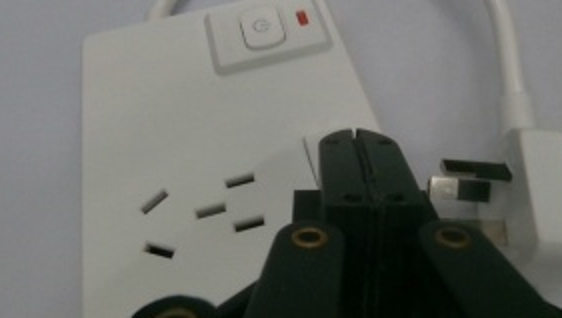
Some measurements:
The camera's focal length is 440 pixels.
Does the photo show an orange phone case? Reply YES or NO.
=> NO
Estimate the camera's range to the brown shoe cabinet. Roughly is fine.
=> no brown shoe cabinet visible
How far off is the spot at pixel <507, 231> from the square button located at <261, 29>? Roughly is fine.
=> 4 inches
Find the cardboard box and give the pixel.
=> not visible
